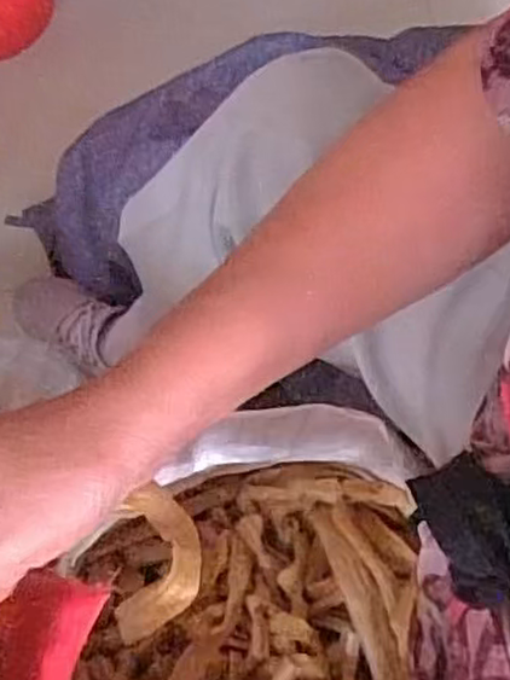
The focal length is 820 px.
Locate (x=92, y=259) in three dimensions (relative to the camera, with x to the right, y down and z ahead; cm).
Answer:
(-16.1, -8.0, 80.1)

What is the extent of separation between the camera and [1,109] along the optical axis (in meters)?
1.11

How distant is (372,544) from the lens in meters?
0.63

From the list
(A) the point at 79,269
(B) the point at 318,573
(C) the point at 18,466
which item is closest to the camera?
(C) the point at 18,466

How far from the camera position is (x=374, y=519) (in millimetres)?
638

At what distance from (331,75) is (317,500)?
316 millimetres

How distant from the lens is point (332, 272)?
32.7cm

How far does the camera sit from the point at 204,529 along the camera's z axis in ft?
2.11

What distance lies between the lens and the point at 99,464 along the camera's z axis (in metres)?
0.29

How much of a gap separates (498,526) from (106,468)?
14.5cm

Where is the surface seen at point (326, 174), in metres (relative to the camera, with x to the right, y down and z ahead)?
(0.029, -0.067, 0.329)

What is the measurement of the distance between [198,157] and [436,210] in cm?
24.0

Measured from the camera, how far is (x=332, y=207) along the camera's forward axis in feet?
1.07

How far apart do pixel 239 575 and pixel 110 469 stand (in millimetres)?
344

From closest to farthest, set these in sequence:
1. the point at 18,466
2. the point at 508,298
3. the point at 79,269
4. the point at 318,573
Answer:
the point at 18,466, the point at 508,298, the point at 318,573, the point at 79,269

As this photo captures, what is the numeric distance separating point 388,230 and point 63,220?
559 millimetres

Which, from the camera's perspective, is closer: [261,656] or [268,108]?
[268,108]

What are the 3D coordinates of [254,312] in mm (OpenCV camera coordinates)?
(0, -11, 315)

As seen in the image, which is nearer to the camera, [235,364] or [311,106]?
[235,364]

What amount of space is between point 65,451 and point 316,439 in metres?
0.28

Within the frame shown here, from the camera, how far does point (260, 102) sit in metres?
0.46

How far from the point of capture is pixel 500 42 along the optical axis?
0.31 meters

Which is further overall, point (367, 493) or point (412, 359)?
point (367, 493)
